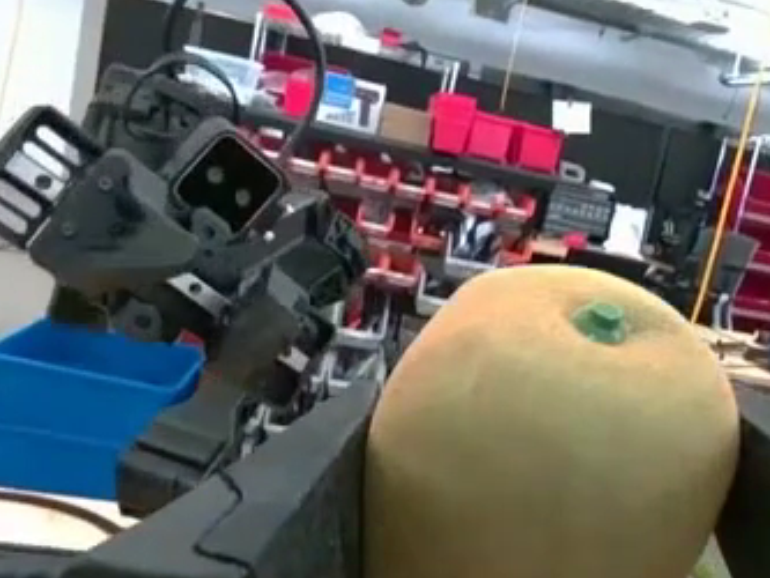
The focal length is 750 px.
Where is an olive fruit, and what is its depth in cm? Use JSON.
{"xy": [551, 468], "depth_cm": 8.0}
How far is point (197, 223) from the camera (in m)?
0.358
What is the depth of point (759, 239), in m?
5.114
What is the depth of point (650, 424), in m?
0.082
